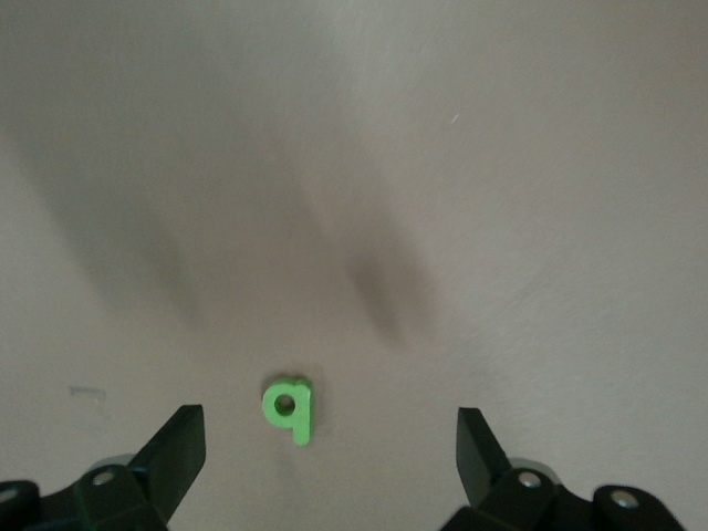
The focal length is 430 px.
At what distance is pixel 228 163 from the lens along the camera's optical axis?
203 millimetres

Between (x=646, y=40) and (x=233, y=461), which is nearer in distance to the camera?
(x=646, y=40)

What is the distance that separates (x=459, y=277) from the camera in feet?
0.672

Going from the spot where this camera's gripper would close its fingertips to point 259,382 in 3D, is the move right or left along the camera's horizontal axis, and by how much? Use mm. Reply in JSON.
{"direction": "left", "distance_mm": 40}

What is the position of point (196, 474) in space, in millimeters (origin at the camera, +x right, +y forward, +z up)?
(-55, 144, -69)

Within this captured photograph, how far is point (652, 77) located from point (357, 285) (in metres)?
0.160

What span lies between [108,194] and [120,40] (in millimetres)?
71

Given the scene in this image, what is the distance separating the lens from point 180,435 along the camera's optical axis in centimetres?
13.1

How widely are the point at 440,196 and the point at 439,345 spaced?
0.072 m

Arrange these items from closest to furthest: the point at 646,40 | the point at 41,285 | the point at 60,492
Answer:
the point at 60,492 → the point at 646,40 → the point at 41,285

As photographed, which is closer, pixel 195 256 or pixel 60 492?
pixel 60 492

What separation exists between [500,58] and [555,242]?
8.7cm

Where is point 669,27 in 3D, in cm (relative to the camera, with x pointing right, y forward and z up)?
(13.4, 18.3, 10.4)

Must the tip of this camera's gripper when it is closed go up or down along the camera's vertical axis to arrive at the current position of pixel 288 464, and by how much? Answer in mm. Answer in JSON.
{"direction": "down", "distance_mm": 40}

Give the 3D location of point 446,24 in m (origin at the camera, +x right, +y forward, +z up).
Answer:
(0.039, 0.188, 0.108)

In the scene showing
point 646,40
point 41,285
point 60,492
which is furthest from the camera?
point 41,285

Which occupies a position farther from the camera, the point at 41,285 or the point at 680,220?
the point at 41,285

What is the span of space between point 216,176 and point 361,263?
0.265 ft

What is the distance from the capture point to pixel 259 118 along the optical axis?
19.9cm

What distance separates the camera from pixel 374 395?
0.710ft

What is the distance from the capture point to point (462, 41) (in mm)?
189

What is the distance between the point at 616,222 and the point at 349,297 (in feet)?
0.424

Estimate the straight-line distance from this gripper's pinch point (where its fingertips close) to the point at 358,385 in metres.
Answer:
0.053

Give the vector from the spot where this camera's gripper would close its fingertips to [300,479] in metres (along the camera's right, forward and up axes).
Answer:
(-0.020, 0.062, -0.049)

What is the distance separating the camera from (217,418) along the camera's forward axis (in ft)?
0.733

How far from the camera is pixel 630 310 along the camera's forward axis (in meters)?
0.202

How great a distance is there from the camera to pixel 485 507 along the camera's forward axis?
0.090 m
